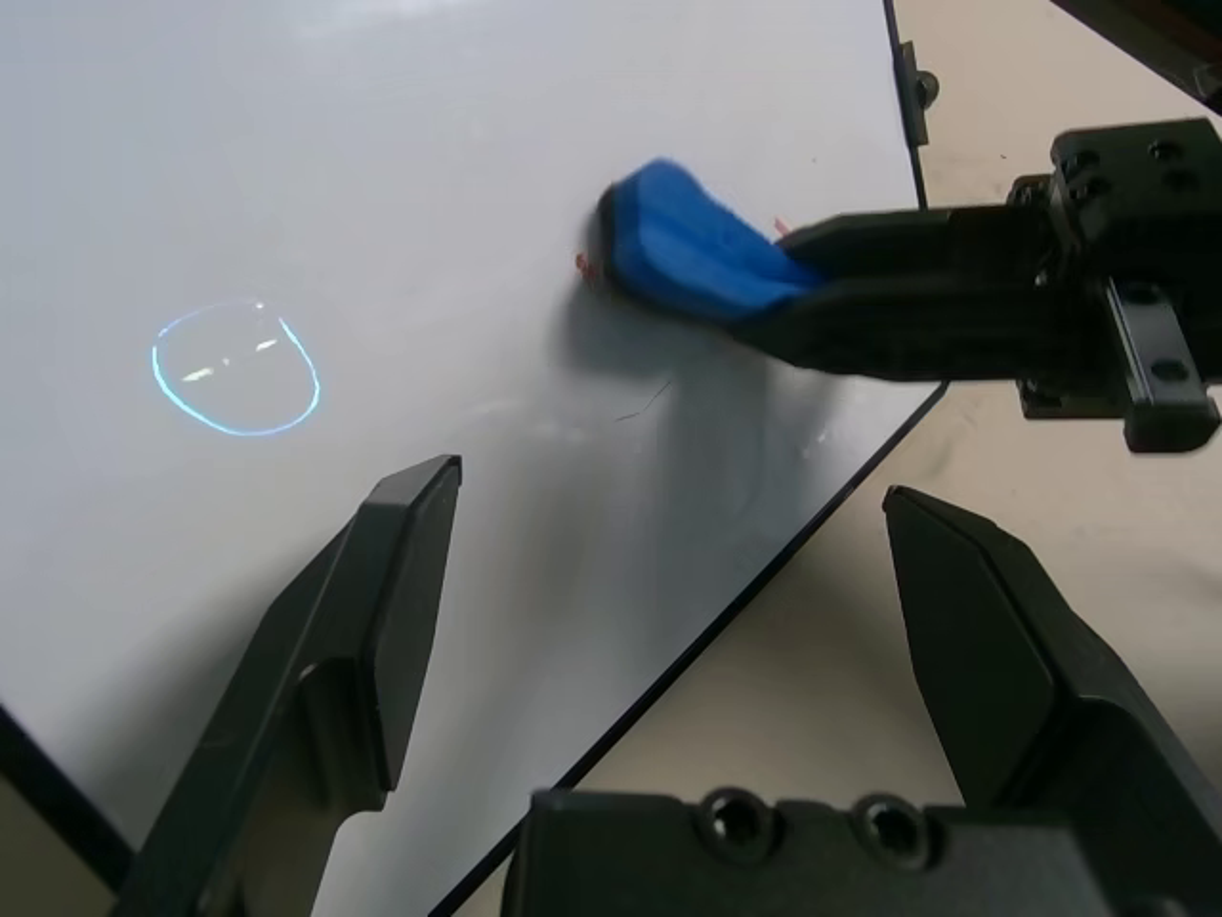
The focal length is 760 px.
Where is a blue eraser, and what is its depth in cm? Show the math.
Position in the image: (680, 253)
Edges: (608, 193), (759, 312)
Span in the image = sqrt((759 - 608)^2 + (312 - 193)^2) = 192 px
Real span ≈ 4.6 cm
Distance = focal length * real span / span in the image = 760 * 4.6 / 192 = 18.2 cm
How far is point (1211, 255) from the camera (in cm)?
15.3
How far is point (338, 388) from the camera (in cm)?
13.6
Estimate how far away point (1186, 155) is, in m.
0.157
